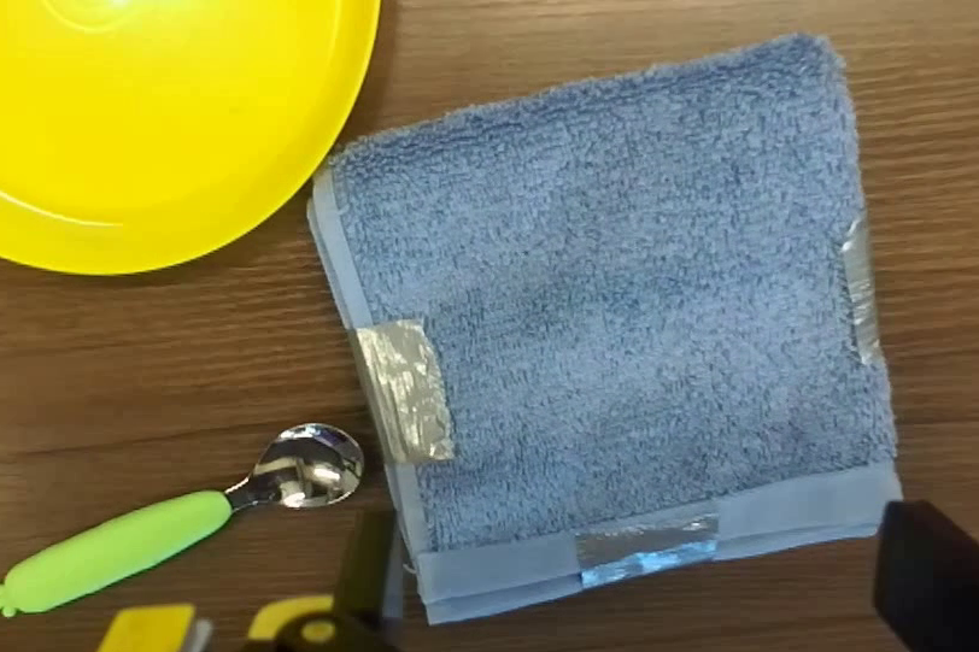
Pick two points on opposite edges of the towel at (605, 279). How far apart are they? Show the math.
Real size: about 17.8 cm
Edges: (564, 86), (668, 567)
Size in pixels = sqrt((668 - 564)^2 + (567 - 86)^2) = 492 px
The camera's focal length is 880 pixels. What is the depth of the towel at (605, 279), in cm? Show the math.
Distance = focal length * real size / size in pixels = 880 * 17.8 / 492 = 31.8 cm
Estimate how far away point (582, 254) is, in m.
0.299
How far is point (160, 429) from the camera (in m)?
0.334
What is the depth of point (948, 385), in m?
0.331
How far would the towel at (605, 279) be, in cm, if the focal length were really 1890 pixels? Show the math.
Distance = focal length * real size / size in pixels = 1890 * 17.8 / 492 = 68.4 cm
